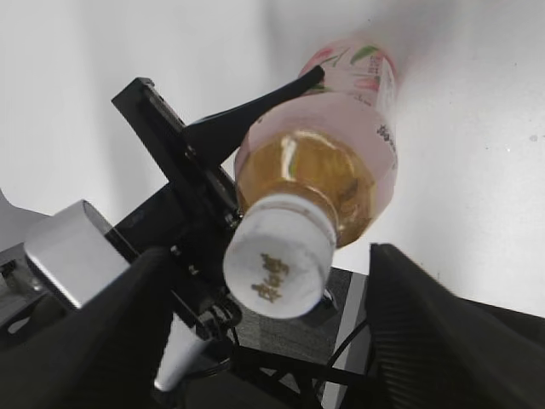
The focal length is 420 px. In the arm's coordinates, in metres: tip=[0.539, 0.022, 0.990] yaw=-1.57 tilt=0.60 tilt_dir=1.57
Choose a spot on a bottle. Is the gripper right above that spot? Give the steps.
Bottle: at (317, 159)
Going straight down, the gripper lands at: (271, 276)
Gap right in the picture ~ -0.007 m (as if seen from straight overhead; perspective puts the point's pixel right of the landing spot)
Gap up in the picture ~ 0.022 m
Picture right, in the arm's axes = (cos(yaw), sin(yaw)) = (cos(-1.57), sin(-1.57)) = (0.001, -1.000)
Picture up, in the arm's axes = (-sin(yaw), cos(yaw)) = (1.000, 0.001)
Move = gap right * picture right + gap up * picture up = -0.007 * (0.001, -1.000) + 0.022 * (1.000, 0.001) = (0.022, 0.007) m
Goal = tip + move = (0.539, 0.022) + (0.022, 0.007) = (0.561, 0.029) m
Length of the move = sqrt(0.022**2 + 0.007**2) = 0.023 m
Lined up (within 0.02 m)? 0.023 >= 0.02, so no
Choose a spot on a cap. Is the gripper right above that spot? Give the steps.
Cap: at (278, 256)
Going straight down, the gripper lands at: (271, 276)
Gap right in the picture ~ 0.002 m
Gap up in the picture ~ 0.007 m
Picture right, in the arm's axes = (cos(yaw), sin(yaw)) = (cos(-1.57), sin(-1.57)) = (0.001, -1.000)
Picture up, in the arm's axes = (-sin(yaw), cos(yaw)) = (1.000, 0.001)
Move = gap right * picture right + gap up * picture up = 0.002 * (0.001, -1.000) + 0.007 * (1.000, 0.001) = (0.007, -0.002) m
Goal = tip + move = (0.539, 0.022) + (0.007, -0.002) = (0.546, 0.020) m
Length of the move = sqrt(0.007**2 + (-0.002)**2) = 0.007 m
Lined up (within 0.02 m)? 0.007 < 0.02, so yes
